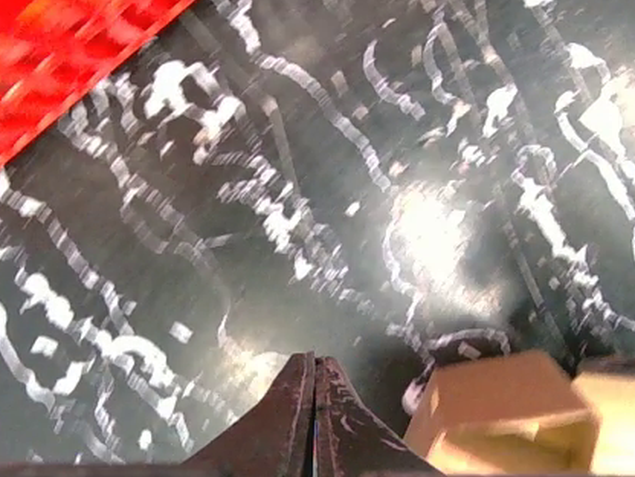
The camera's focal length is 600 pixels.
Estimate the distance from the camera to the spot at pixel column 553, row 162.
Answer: 27.9 cm
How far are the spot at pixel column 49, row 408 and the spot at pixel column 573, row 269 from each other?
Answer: 26.7 cm
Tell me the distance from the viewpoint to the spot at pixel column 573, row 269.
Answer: 28.2 cm
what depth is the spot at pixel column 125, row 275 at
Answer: 28.8 cm
